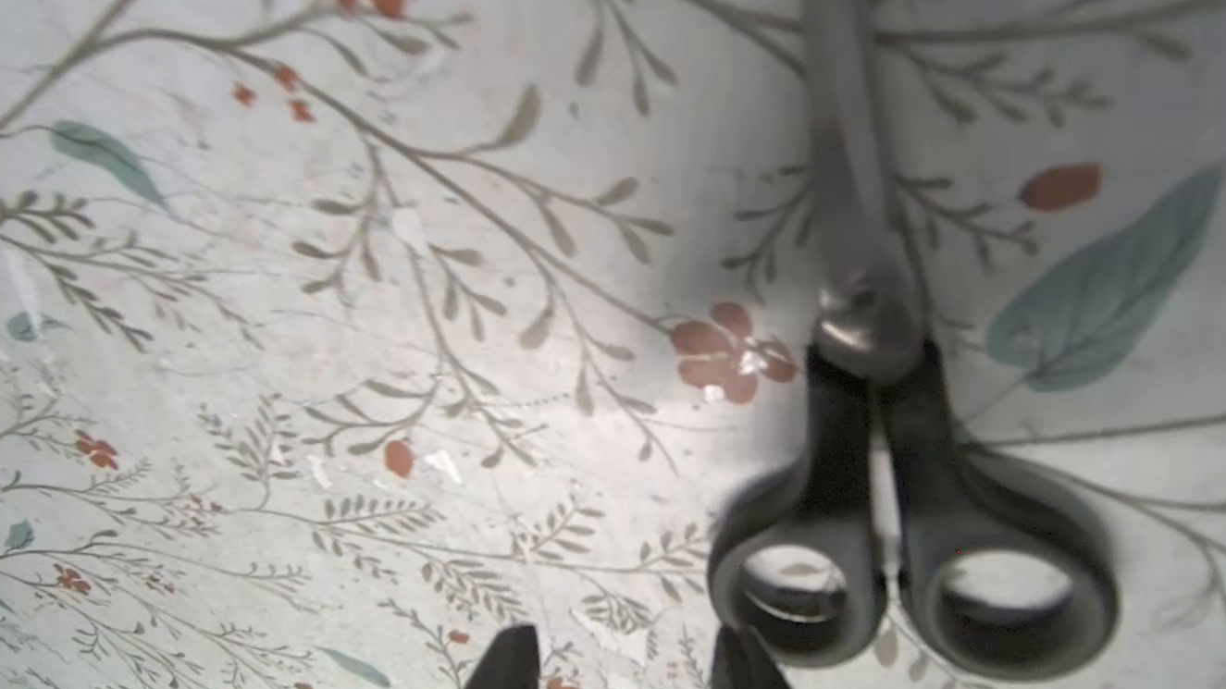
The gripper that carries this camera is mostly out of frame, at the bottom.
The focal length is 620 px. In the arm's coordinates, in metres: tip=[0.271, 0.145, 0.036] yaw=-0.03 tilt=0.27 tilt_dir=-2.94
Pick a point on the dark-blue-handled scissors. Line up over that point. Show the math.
Dark-blue-handled scissors: at (803, 511)
Going straight down, the gripper lands at: (679, 499)
Error right in the picture ≈ 0.022 m
Error up in the picture ≈ 0.011 m
Picture right, in the arm's axes = (cos(yaw), sin(yaw)) = (cos(-0.03), sin(-0.03)) = (1.000, -0.030)
Picture up, in the arm's axes = (-sin(yaw), cos(yaw)) = (0.030, 1.000)
Move = error right × picture right + error up × picture up = 0.022 × (1.000, -0.030) + 0.011 × (0.030, 1.000) = (0.022, 0.010) m
Goal = tip + move = (0.271, 0.145) + (0.022, 0.010) = (0.293, 0.155) m
Length of the move = √(0.022² + 0.010²) = 0.024 m
Already lined up (within 0.02 m)? 0.024 ≥ 0.02, so no
